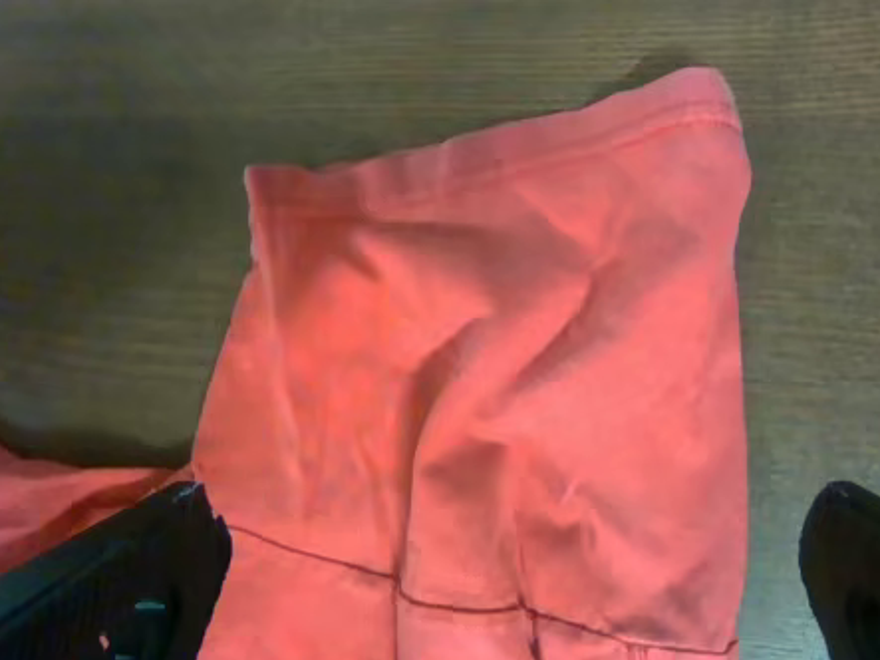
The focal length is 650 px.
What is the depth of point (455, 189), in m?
0.233
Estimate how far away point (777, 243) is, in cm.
21.7
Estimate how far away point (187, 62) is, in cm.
25.6
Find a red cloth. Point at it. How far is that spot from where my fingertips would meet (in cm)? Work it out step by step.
Where the fingertips would meet: pixel (509, 593), depth ≈ 9.5 cm
Red cloth: pixel (469, 466), depth ≈ 21.4 cm
Forward = object depth − fingertip depth = 21.4 − 9.5 = 11.9 cm
Right of the fingertips ≈ -1.3 cm
Down from the fingertips ≈ 0.2 cm
Distance = √(forward² + right² + down²) = √(11.9² + (-1.3)² + 0.2²) = 12.0 cm
